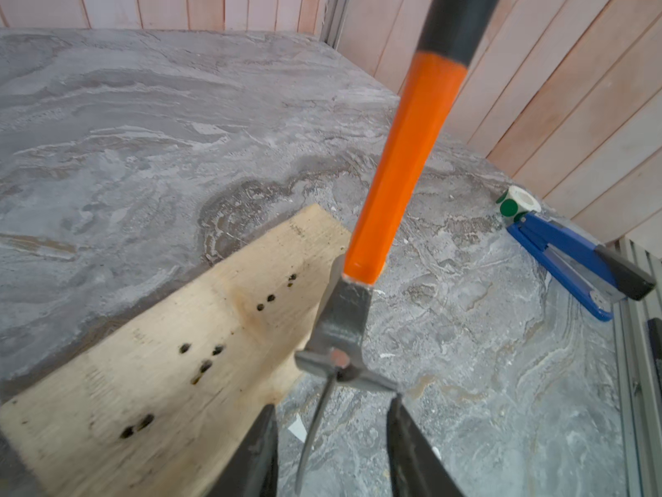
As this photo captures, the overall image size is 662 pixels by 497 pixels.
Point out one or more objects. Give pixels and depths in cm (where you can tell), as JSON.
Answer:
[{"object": "hammer", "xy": [398, 172], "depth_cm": 8.9}, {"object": "bent grey nail", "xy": [314, 428]}, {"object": "blue stapler", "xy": [574, 262], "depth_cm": 34.7}, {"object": "wooden block", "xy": [157, 387], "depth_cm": 12.3}]

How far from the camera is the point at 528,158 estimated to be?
1.750 feet

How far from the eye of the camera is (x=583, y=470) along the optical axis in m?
0.21

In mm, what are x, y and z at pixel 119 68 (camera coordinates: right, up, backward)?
(-238, 190, -318)

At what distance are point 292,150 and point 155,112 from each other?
145mm

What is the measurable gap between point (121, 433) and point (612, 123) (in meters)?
0.69

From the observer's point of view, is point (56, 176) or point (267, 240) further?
point (56, 176)

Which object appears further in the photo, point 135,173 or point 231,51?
point 231,51

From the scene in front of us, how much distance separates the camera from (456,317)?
0.26m

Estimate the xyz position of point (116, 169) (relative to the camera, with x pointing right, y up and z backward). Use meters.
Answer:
(-0.180, 0.062, -0.235)

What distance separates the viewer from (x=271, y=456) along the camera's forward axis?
3.16 inches

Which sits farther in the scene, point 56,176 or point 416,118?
point 56,176

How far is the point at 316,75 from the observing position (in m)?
0.48

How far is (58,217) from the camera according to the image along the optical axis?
19.5 centimetres

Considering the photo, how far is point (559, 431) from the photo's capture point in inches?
8.74

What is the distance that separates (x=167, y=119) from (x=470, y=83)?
20.97 inches

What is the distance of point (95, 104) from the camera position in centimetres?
27.1

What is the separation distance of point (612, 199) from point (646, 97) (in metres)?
0.15
